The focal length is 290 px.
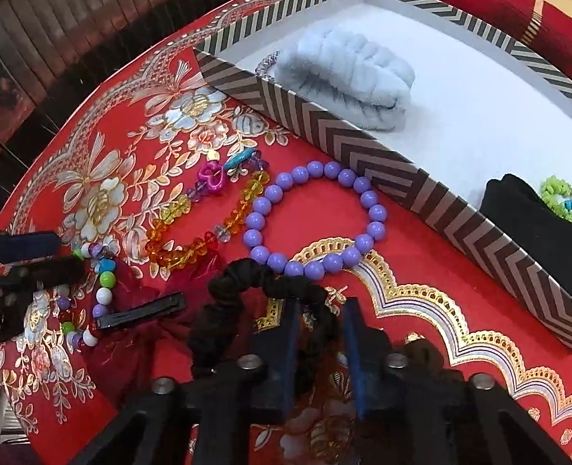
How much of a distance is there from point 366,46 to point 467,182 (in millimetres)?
104

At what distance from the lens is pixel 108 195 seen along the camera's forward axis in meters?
0.17

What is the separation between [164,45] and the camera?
0.839ft

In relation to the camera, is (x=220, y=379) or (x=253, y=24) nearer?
(x=220, y=379)

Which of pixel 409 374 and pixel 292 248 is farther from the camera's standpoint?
pixel 292 248

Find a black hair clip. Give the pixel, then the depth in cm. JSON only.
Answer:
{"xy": [141, 313], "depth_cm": 12.1}

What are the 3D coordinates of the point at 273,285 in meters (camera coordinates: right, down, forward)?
(-0.006, 0.023, 0.121)

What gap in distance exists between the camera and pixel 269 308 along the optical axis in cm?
13.2

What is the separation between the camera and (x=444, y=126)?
16.0 centimetres

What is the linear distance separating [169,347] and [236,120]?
0.479 ft

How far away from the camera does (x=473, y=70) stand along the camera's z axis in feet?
0.60

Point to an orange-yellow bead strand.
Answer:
[201,230]

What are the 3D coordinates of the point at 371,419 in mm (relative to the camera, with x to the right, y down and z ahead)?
(22, 51, 62)

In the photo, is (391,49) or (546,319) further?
(391,49)

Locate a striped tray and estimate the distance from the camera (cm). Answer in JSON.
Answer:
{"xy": [405, 179], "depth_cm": 12.0}

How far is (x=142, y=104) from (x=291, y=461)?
275 millimetres

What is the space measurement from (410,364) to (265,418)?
4.5 centimetres

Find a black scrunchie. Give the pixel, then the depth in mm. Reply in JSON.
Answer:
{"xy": [229, 285], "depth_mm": 116}

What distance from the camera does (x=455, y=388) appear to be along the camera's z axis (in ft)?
0.20

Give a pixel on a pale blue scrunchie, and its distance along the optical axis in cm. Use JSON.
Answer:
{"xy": [349, 77], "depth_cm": 13.9}

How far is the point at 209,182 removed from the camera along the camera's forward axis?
154 millimetres

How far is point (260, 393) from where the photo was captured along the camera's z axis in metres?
0.07

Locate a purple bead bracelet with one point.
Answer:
[312,220]
